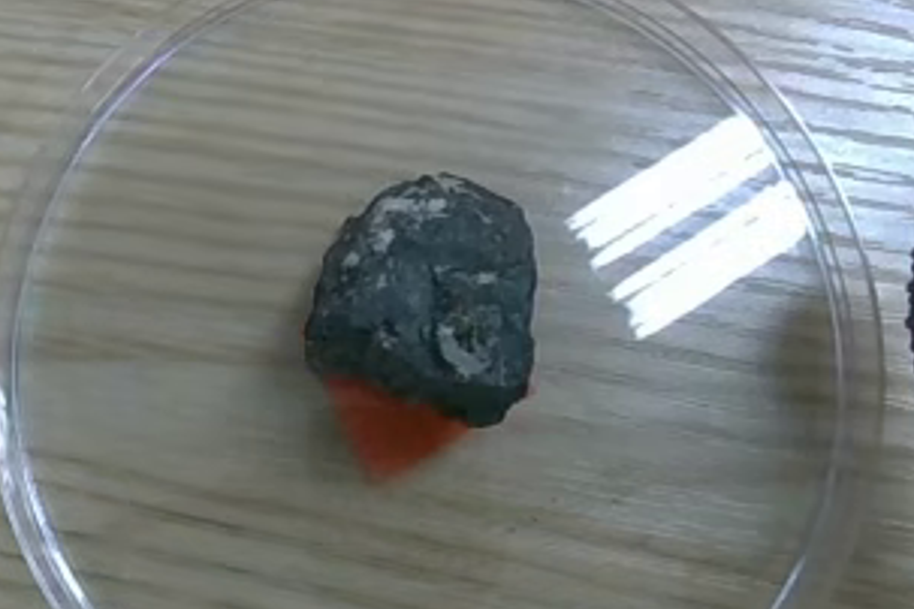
What's the camera's distance to the dark grey mineral seen at [426, 293]? Measure in inches. Return JSON.
Answer:
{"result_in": 4.7}
For a two-finger grasp, how wide is the dark grey mineral seen at [426, 293]? Measure in inches. Return JSON.
Answer:
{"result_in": 0.9}
